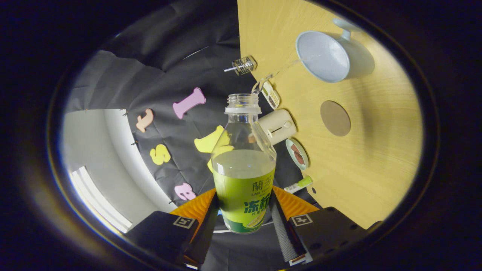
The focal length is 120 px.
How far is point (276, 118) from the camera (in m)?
0.466
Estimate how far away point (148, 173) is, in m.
1.042
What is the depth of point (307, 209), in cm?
7.8
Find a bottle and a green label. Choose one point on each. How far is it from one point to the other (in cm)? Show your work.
Bottle: pixel (243, 154), depth ≈ 9.8 cm
Green label: pixel (243, 193), depth ≈ 9.7 cm
Gap in the image plane ≈ 4.0 cm
Depth gap = 9.8 - 9.7 = 0.1 cm
Total distance = √(gap in the image plane² + depth gap²) = √(4.0² + 0.1²) = 4.0 cm
